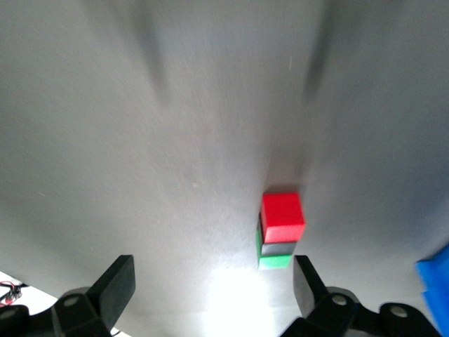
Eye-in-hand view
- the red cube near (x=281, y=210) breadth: 3.8 centimetres.
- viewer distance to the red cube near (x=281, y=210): 25.4 centimetres.
